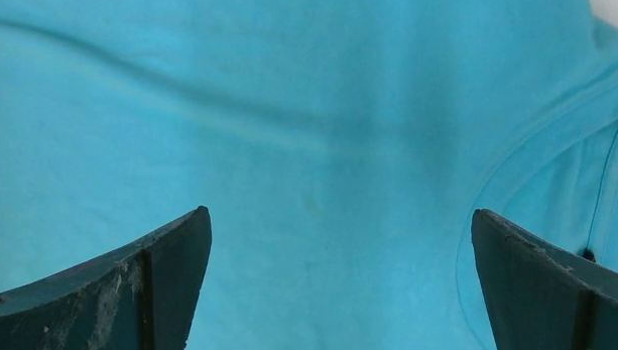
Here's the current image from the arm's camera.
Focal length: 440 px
Measured from the camera, the surface at (46,172) is 312 mm away.
From the camera's viewpoint, the closer of the surface at (48,189) and the surface at (197,271) is the surface at (197,271).
In camera coordinates, the surface at (613,180) has a depth of 222 mm.
Measured from the camera, the surface at (598,96) is 218 mm away.
